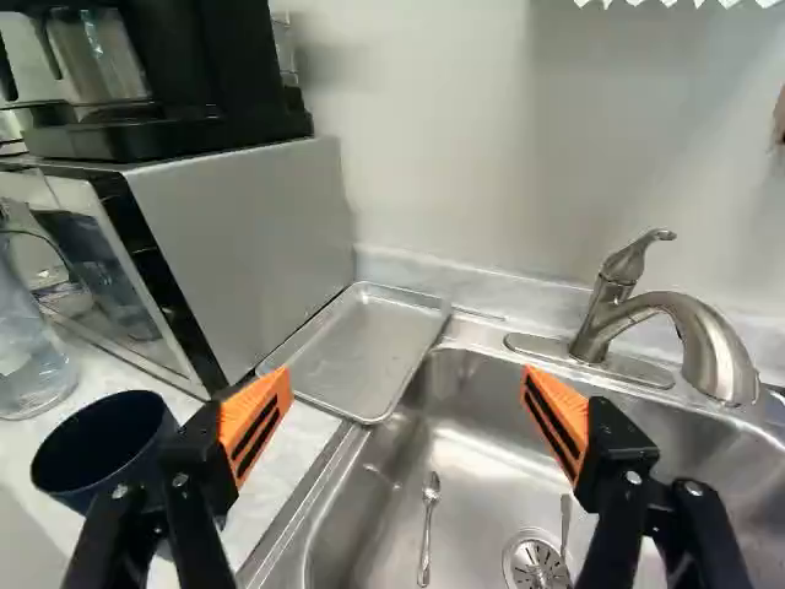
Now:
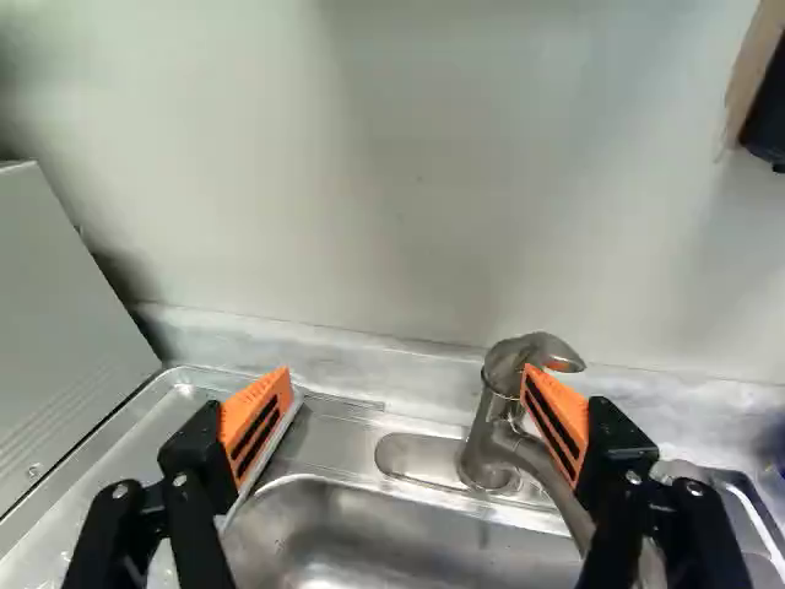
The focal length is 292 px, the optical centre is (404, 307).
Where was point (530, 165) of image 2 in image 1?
[644, 149]
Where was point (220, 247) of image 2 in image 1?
[414, 200]
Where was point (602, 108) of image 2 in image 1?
[694, 117]
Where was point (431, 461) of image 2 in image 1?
[544, 348]
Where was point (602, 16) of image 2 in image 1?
[698, 67]
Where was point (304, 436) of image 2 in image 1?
[453, 327]
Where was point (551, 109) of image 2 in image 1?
[661, 117]
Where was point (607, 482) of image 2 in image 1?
on the gripper
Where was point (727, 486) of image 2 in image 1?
[773, 393]
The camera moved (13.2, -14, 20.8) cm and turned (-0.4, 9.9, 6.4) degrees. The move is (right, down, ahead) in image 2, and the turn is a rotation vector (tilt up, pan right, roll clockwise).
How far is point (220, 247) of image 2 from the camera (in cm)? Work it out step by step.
In image 1: (414, 200)
Lens distortion: small
With the camera's turn undone = (414, 200) rotated by (0.4, -9.9, -6.4) degrees = (351, 199)
Shift in x = 351 - 220 = 131 px
Pixels from centre = 351 - 404 = -53 px
Depth = (focal length * move right - pixels from centre * move ahead) / shift = (292 * 13.2 - (-53) * 20.8) / 131 = (3854.4 - (-1102.4)) / 131 = 4956.8 / 131 = 37.8 cm
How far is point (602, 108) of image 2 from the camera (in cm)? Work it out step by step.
In image 1: (694, 117)
Lens distortion: too large to triangulate
Depth by eye ≈ 22.7 cm
